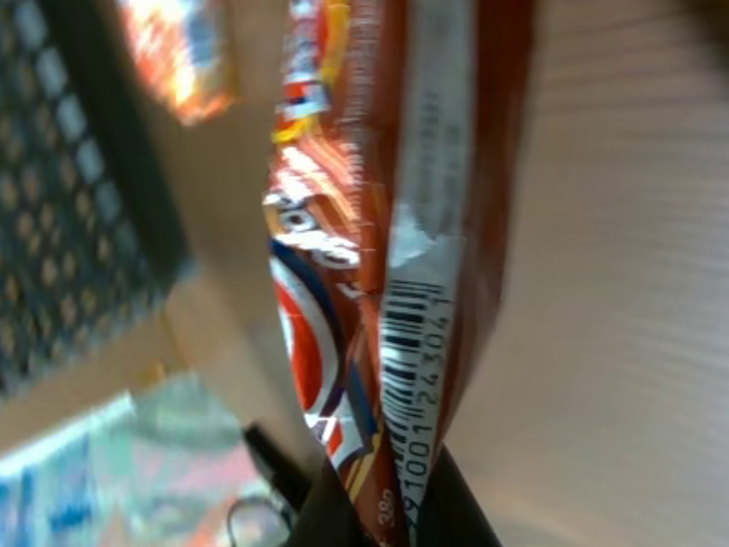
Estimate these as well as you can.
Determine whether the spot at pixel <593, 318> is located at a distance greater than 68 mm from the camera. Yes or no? Yes
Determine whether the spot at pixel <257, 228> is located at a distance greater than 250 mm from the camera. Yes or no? Yes
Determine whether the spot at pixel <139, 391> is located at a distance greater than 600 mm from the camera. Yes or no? Yes
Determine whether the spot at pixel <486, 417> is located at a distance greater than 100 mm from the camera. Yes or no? Yes
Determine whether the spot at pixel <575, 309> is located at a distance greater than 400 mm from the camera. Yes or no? No
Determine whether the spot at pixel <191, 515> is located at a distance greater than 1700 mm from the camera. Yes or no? No
